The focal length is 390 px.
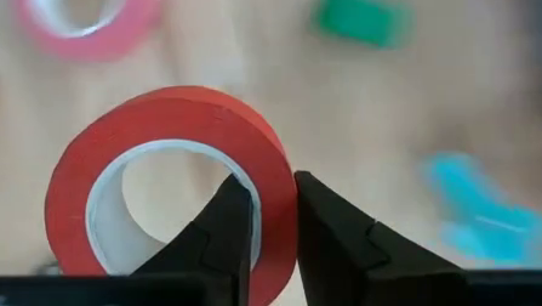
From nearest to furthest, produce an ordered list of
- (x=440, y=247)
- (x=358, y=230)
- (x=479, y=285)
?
1. (x=479, y=285)
2. (x=358, y=230)
3. (x=440, y=247)

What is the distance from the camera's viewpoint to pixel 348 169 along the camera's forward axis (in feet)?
0.672

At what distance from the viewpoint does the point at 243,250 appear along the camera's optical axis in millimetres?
67

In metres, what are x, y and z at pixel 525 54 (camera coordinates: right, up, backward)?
(0.121, 0.047, -0.194)

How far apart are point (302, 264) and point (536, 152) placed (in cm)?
16.2

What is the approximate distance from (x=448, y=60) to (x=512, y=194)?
7.5 cm

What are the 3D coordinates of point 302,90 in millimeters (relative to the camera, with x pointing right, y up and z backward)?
(15, 31, -198)

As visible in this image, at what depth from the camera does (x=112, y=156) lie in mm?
93

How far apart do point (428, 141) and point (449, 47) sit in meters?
0.046

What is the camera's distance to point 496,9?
19.1 centimetres

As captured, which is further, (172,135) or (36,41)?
(36,41)

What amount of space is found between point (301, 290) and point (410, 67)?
0.418 feet

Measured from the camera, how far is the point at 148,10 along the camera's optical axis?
7.51 inches

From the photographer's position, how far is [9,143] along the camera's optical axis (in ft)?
0.662

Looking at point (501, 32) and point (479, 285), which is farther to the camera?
point (501, 32)

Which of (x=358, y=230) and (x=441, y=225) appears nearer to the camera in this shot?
(x=358, y=230)

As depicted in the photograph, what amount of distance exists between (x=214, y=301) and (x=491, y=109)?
0.658ft

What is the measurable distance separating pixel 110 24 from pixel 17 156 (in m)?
0.088

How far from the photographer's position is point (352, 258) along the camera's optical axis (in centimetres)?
6.9

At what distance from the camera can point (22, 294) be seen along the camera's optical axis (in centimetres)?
3.4

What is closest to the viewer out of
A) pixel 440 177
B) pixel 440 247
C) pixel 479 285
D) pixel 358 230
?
pixel 479 285

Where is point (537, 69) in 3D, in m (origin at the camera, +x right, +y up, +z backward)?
(0.127, 0.040, -0.195)

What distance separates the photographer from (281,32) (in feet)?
0.634
